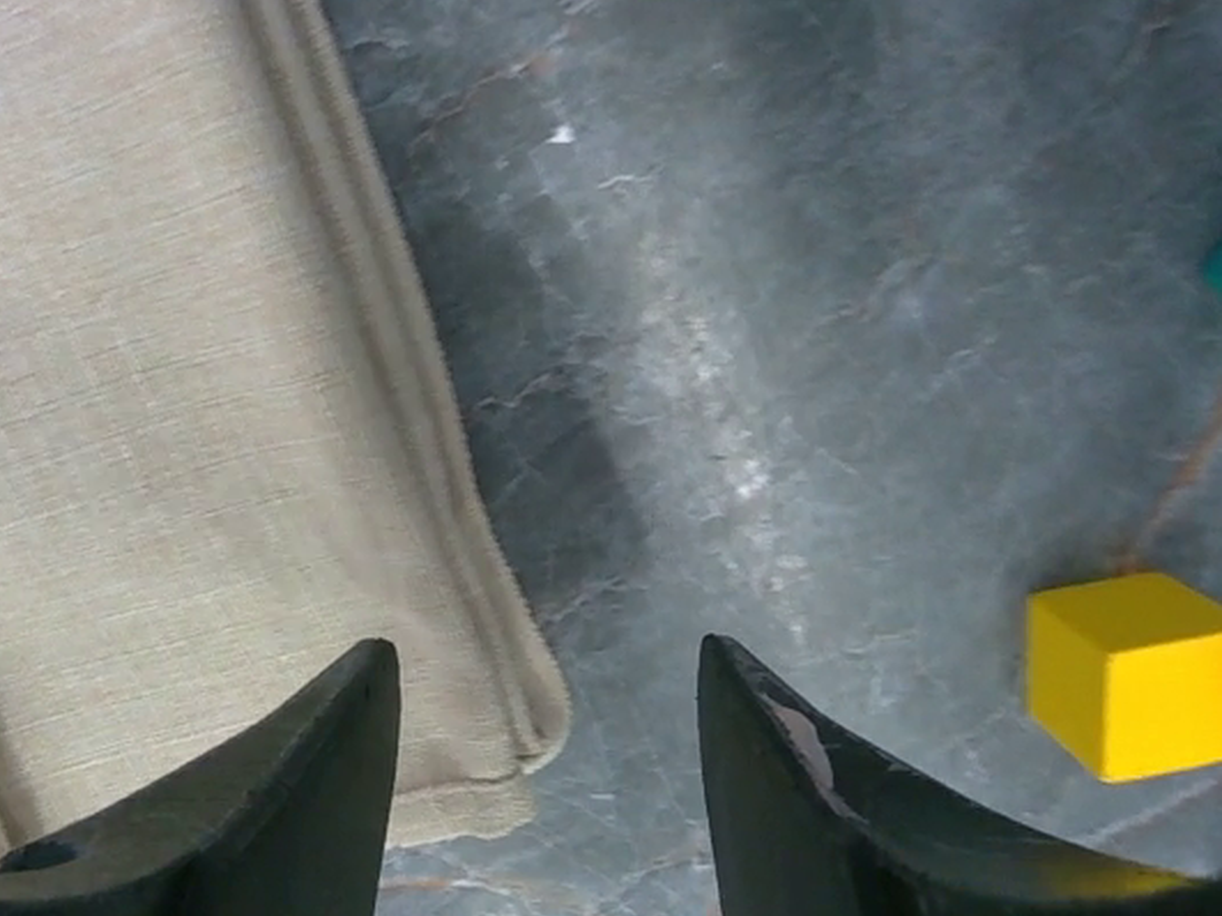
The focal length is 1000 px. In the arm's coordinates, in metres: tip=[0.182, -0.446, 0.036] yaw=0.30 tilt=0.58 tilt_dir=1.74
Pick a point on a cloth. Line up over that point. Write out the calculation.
Cloth: at (14, 477)
Going straight down, the gripper lands at: (533, 603)
Offset right in the picture ≈ -0.080 m
Offset up in the picture ≈ 0.026 m
Picture right, in the arm's axes = (cos(yaw), sin(yaw)) = (cos(0.30), sin(0.30)) = (0.955, 0.296)
Picture up, in the arm's axes = (-sin(yaw), cos(yaw)) = (-0.296, 0.955)
Move = offset right × picture right + offset up × picture up = -0.080 × (0.955, 0.296) + 0.026 × (-0.296, 0.955) = (-0.084, 0.001) m
Goal = tip + move = (0.182, -0.446) + (-0.084, 0.001) = (0.098, -0.445) m
Distance to move = √((-0.084)² + 0.001²) = 0.084 m
Lined up before the move (within 0.02 m)? 0.084 ≥ 0.02, so no
